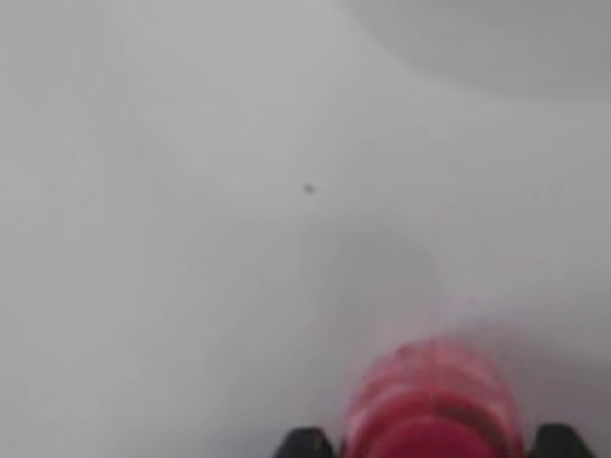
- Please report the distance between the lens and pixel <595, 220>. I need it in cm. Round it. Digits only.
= 13
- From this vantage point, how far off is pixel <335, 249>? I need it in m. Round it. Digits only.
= 0.13
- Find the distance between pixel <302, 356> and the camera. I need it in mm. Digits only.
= 134
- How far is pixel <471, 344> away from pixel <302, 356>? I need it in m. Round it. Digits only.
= 0.02
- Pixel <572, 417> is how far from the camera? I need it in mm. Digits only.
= 129
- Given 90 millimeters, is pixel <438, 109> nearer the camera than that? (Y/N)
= N
